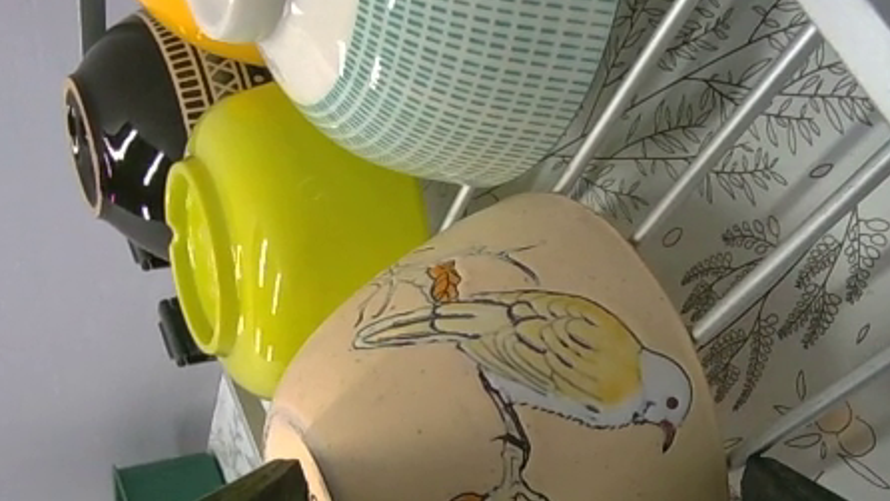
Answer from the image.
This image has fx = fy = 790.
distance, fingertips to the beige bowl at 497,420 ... 1.7cm.
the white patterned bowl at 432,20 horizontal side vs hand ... Left.
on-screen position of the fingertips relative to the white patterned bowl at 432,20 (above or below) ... Below.
